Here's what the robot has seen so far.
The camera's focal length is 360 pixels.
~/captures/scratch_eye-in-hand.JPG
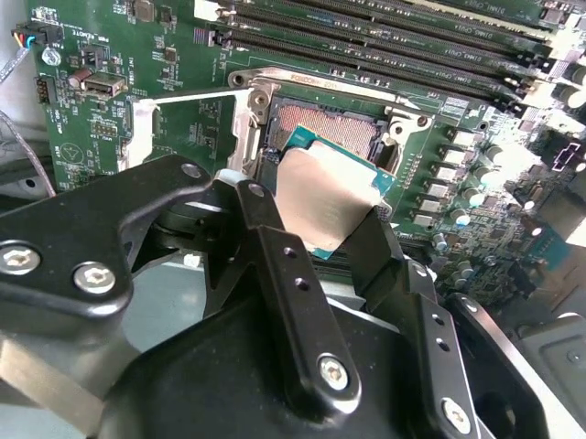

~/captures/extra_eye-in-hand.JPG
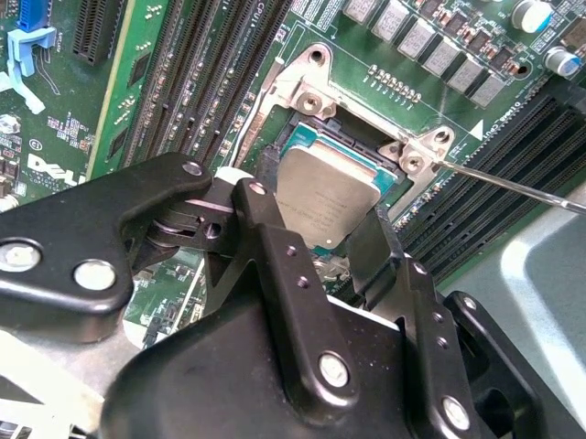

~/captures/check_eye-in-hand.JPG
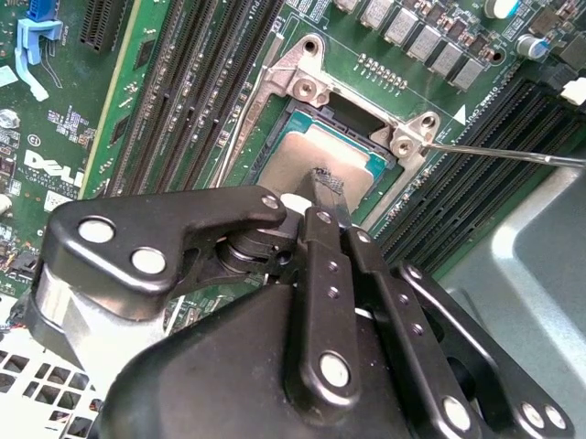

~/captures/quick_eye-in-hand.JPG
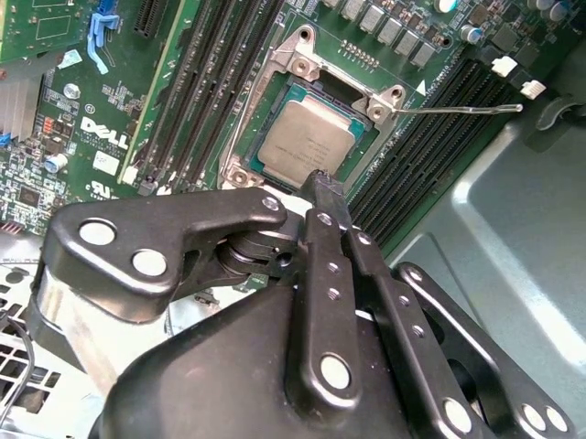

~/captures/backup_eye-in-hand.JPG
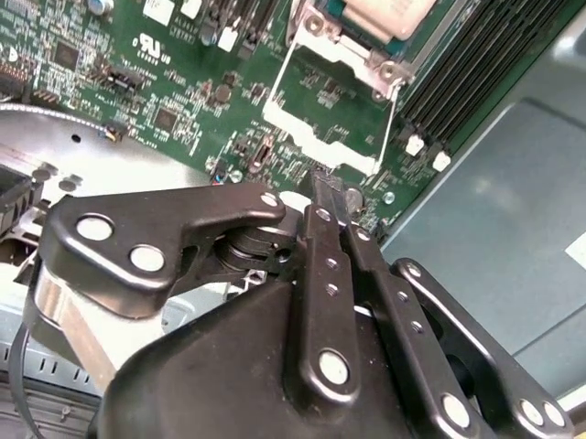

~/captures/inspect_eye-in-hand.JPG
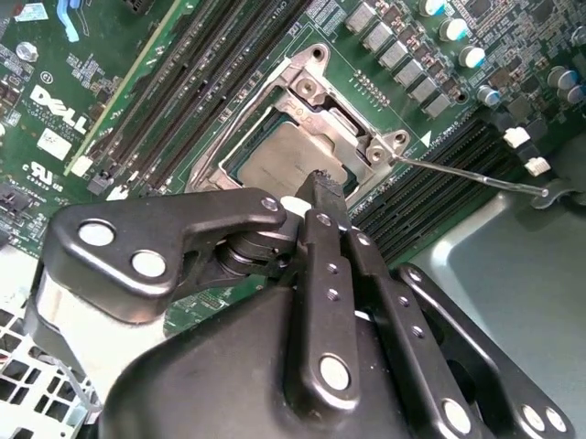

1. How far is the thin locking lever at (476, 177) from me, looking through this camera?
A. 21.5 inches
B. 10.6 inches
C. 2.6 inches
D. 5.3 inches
D.
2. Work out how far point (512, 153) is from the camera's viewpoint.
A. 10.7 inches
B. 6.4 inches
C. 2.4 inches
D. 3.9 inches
B.
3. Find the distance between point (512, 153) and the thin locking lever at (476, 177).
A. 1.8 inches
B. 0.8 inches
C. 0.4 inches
A.
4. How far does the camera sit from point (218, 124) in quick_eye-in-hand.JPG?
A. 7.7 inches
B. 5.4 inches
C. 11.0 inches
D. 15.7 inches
A.
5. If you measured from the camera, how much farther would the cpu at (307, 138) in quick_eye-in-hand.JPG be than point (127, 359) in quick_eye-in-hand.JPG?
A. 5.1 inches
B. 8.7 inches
A.
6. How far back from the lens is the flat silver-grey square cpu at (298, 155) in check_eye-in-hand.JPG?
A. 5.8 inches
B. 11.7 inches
A.
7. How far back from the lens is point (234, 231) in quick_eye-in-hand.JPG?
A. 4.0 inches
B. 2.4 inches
A.
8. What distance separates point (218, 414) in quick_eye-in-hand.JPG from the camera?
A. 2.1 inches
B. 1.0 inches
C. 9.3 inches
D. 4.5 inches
A.
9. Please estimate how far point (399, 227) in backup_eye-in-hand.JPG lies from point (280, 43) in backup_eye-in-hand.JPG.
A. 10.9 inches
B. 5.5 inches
B.
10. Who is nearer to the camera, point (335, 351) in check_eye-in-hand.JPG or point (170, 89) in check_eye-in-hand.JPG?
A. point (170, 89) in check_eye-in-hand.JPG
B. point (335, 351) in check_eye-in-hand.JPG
B.
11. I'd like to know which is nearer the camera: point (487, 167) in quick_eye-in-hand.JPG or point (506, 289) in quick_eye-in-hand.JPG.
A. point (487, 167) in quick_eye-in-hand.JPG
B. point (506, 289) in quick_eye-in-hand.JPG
B.
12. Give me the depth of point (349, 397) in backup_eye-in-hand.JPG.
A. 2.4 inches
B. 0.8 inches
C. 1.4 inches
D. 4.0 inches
A.
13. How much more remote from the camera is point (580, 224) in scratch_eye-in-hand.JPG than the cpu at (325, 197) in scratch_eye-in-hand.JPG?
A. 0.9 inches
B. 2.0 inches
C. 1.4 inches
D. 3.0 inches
C.
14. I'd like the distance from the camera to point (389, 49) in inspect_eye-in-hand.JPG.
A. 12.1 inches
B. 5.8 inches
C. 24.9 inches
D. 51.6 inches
B.
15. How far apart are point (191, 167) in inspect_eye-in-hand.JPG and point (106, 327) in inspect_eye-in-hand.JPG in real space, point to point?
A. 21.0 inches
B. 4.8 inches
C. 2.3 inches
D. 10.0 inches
B.
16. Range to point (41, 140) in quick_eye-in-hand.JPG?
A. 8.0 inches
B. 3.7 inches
A.
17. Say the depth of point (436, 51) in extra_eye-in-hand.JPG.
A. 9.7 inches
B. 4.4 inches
B.
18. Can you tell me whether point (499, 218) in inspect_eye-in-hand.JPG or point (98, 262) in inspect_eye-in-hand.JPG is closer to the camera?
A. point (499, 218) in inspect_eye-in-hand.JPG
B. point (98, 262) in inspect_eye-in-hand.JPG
B.
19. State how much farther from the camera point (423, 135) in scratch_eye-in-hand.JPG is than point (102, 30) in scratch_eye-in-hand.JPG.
1.0 inches
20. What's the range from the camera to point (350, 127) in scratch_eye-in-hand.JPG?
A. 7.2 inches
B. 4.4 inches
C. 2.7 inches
A.
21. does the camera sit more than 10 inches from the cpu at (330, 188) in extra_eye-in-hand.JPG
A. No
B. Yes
A.
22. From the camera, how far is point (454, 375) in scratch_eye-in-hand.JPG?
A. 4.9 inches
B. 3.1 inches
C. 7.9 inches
B.
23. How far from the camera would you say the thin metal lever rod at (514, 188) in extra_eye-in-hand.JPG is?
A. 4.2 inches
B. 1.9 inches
A.
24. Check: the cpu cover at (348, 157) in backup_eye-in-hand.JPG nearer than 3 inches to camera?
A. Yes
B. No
B.
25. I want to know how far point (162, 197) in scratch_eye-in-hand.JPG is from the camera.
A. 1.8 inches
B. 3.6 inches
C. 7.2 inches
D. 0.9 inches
B.
